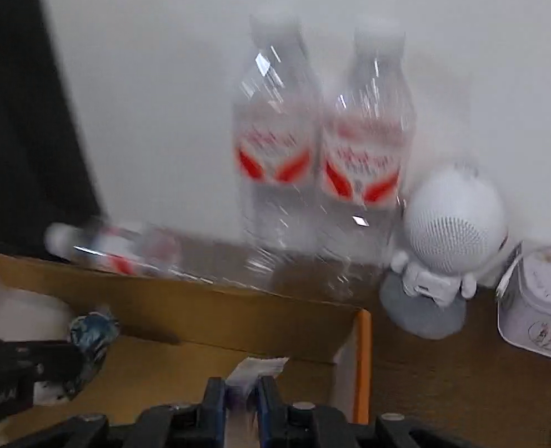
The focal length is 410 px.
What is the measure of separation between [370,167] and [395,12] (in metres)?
0.112

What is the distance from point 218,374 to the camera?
0.293 m

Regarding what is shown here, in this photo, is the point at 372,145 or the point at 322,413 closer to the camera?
the point at 322,413

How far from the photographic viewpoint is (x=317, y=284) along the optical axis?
0.360m

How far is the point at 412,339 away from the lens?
1.057 feet

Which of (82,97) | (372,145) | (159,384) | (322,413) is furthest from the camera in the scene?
(82,97)

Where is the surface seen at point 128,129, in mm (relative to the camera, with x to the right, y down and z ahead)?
(-135, -92, 364)

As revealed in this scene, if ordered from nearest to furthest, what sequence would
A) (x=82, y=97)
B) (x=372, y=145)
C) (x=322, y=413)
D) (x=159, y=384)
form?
(x=322, y=413), (x=372, y=145), (x=159, y=384), (x=82, y=97)

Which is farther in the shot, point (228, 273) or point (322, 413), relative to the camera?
point (228, 273)

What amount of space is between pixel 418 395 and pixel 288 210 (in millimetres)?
174

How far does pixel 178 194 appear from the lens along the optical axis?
0.404 metres

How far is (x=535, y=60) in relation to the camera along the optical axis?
9.35 inches

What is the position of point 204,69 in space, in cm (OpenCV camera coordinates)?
(-5.4, -12.5, 31.2)

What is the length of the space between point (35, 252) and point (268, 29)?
27.9 centimetres

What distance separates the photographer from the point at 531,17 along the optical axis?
0.719ft

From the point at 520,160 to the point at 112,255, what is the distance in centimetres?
33.7

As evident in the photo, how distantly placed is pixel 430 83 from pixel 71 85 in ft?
1.015

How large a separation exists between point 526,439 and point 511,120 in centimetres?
24.2

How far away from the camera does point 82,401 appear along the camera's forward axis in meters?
0.269

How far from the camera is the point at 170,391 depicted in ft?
0.925

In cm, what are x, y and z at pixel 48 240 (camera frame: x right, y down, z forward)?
(-21.4, 1.0, 35.0)

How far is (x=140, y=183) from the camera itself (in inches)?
15.92
